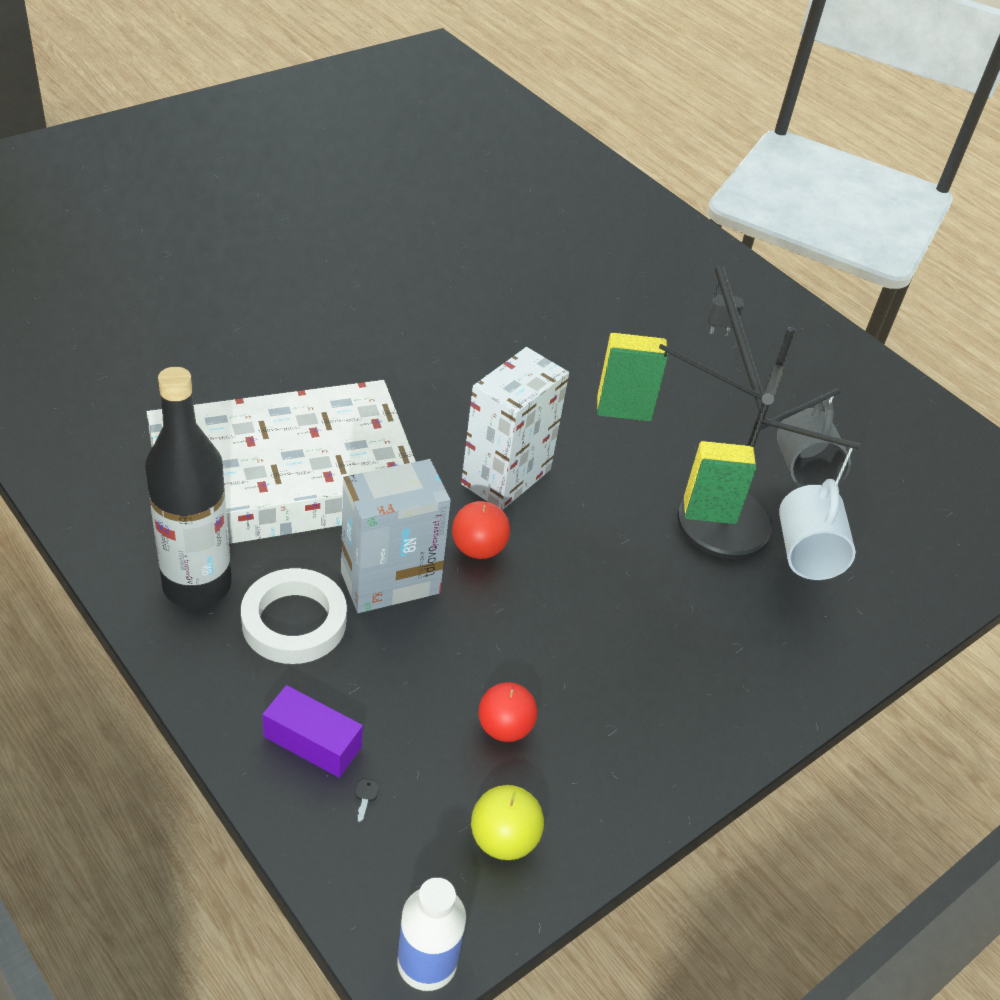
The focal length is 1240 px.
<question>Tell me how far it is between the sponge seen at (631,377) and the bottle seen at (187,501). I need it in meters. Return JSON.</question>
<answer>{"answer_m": 0.5}</answer>
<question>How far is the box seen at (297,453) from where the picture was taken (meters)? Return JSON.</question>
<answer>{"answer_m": 1.5}</answer>
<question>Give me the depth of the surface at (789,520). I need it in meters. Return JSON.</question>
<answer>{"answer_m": 1.4}</answer>
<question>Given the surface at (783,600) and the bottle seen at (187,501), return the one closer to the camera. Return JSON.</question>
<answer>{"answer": "bottle seen at (187,501)"}</answer>
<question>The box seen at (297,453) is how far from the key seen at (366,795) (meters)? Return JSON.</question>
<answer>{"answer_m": 0.4}</answer>
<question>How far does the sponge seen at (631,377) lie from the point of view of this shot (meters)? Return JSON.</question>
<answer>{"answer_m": 1.4}</answer>
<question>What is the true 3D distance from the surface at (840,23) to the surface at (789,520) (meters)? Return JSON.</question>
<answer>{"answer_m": 1.6}</answer>
